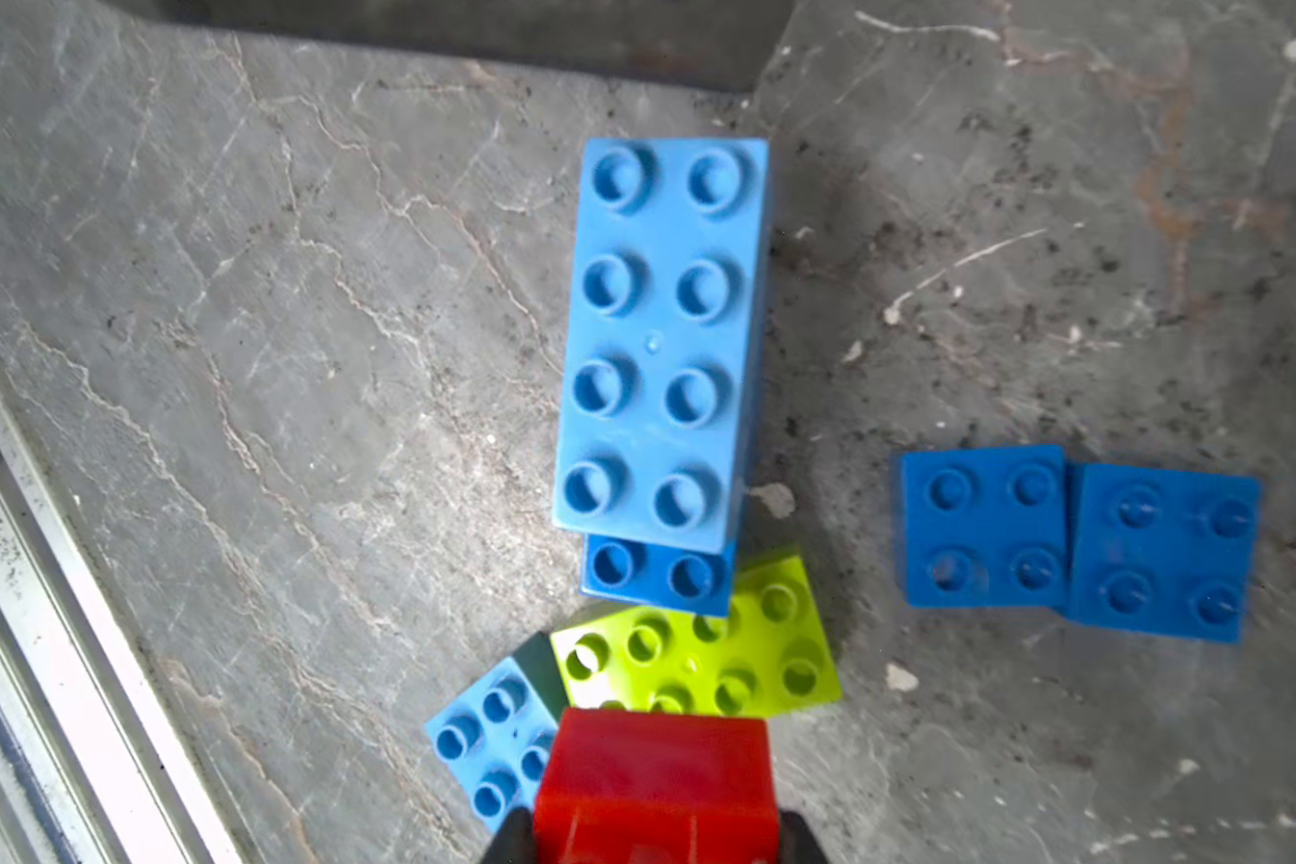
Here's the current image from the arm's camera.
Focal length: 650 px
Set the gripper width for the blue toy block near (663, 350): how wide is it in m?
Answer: 0.033 m, roughly.
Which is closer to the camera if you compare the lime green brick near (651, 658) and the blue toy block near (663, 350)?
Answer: The blue toy block is nearer.
